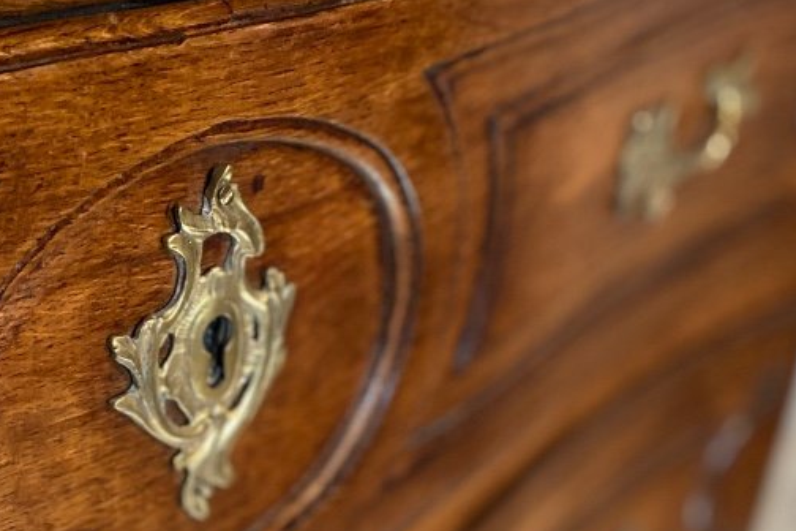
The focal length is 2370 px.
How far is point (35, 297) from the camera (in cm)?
67.8
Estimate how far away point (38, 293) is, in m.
0.68
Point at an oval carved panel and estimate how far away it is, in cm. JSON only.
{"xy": [63, 378], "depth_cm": 70.1}
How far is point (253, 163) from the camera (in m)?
0.72
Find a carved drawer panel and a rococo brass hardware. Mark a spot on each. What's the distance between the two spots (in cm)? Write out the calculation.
Carved drawer panel: at (638, 146), depth ≈ 94.2 cm
Rococo brass hardware: at (206, 346), depth ≈ 73.3 cm
Offset across the image ≈ 19.4 cm
Depth offset = 94.2 − 73.3 = 20.9 cm
Total distance = √(offset across the image² + depth offset²) = √(19.4² + 20.9²) = 28.5 cm
